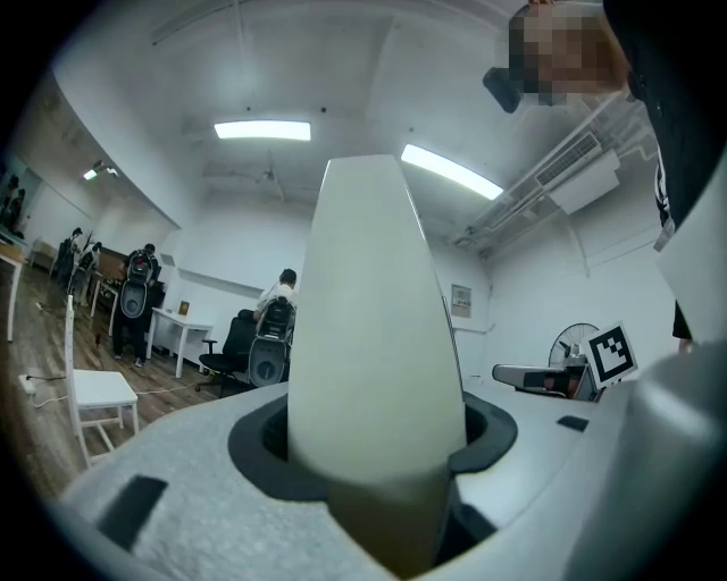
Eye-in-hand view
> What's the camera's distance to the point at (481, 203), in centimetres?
218.0 centimetres
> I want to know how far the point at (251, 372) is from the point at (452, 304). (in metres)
2.862 metres
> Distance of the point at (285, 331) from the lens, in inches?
58.8 inches
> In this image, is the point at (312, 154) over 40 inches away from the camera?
Yes
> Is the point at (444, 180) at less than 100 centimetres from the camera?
No
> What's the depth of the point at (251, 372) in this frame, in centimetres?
119.9 centimetres
